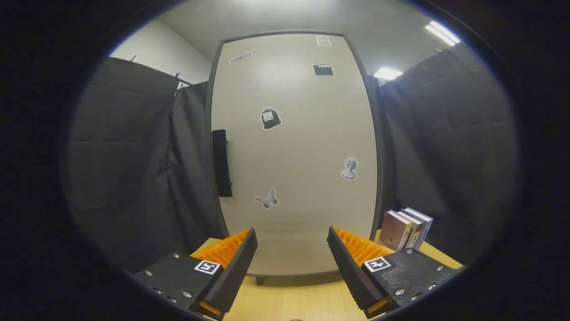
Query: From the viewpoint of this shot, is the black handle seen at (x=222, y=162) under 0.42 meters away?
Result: Yes
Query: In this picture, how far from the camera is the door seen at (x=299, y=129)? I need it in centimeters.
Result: 29.3 centimeters
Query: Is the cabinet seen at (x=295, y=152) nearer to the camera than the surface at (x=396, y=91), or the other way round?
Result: The cabinet seen at (x=295, y=152)
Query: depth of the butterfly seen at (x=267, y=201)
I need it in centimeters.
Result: 31.0 centimeters
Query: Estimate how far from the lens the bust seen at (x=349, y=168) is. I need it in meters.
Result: 0.292 meters
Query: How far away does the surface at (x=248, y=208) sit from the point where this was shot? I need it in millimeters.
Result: 314 millimeters
